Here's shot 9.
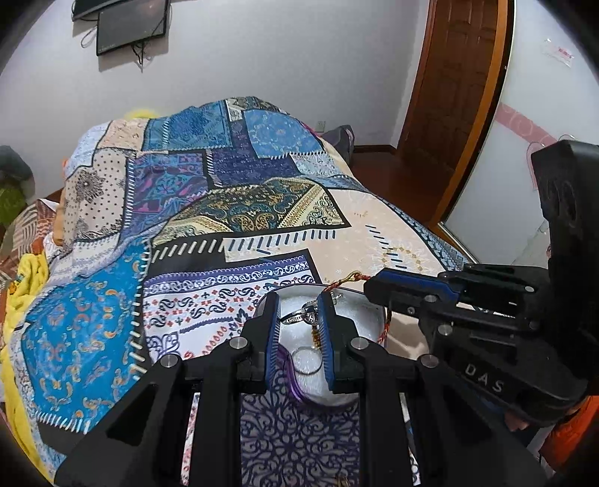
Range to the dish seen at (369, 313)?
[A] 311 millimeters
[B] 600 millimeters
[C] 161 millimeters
C
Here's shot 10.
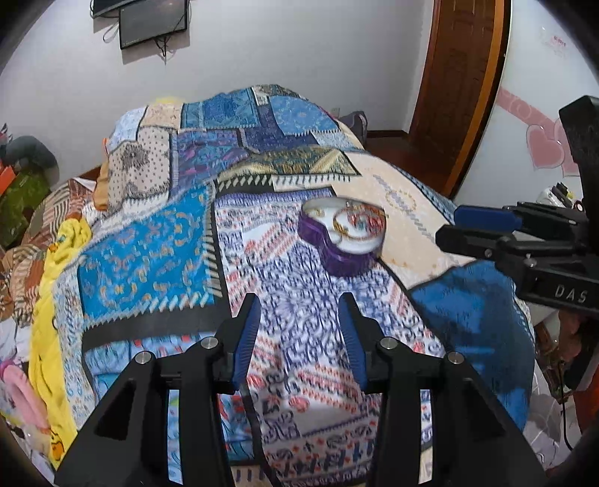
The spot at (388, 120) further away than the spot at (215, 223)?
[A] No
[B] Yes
B
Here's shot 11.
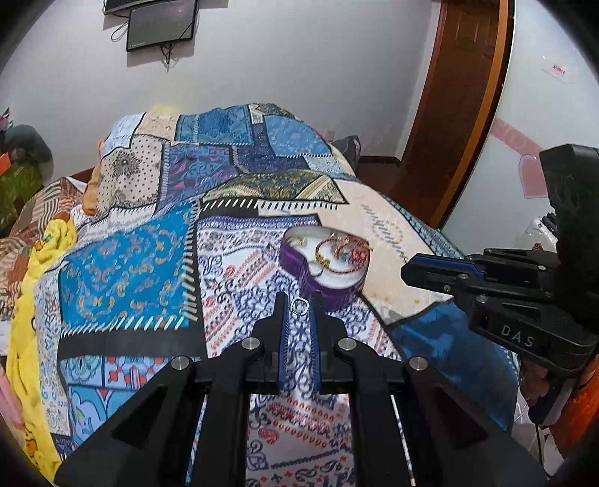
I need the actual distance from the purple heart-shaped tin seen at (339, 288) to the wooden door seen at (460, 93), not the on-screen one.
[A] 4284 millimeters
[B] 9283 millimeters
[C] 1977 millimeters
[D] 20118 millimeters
C
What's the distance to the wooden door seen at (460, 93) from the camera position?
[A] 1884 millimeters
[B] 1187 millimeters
B
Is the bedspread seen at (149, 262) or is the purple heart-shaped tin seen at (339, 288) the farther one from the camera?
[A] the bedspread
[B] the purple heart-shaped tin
A
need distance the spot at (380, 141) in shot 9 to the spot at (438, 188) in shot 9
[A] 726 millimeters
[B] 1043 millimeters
A
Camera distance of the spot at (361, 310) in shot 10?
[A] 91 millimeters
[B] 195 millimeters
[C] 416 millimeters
B
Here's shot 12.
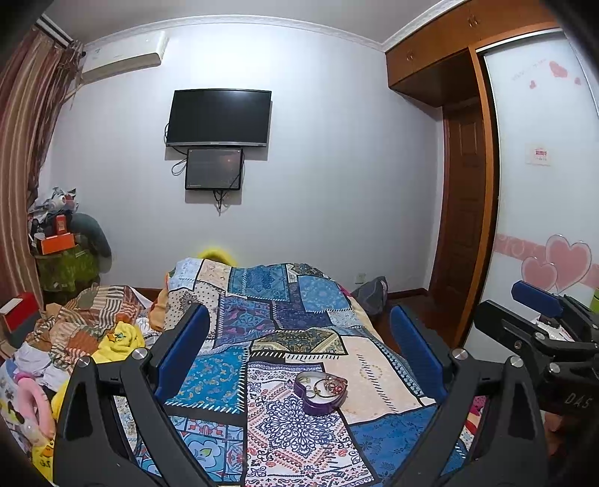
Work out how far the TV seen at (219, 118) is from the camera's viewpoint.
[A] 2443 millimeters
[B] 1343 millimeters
B
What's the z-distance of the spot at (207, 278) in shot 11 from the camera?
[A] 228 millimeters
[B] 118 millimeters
A
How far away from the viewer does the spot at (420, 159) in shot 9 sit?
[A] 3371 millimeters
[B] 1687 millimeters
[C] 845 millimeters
B
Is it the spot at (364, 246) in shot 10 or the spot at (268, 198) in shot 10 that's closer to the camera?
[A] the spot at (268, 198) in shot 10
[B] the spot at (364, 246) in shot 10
B
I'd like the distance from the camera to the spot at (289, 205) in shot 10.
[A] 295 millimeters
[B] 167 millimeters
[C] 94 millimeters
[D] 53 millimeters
A
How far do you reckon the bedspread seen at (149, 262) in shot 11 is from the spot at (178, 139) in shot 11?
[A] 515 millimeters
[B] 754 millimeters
A
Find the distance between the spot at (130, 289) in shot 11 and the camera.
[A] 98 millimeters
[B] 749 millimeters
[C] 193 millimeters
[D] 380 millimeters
C
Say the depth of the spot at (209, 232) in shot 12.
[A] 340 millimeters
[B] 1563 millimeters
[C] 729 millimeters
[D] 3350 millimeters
B
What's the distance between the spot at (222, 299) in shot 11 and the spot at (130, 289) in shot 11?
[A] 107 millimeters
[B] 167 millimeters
A
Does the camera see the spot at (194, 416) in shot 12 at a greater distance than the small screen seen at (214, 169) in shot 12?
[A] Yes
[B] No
B
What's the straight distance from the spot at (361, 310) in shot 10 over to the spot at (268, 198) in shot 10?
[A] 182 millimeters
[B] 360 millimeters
A
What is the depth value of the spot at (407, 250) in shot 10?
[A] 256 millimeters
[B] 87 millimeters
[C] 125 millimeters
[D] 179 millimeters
A
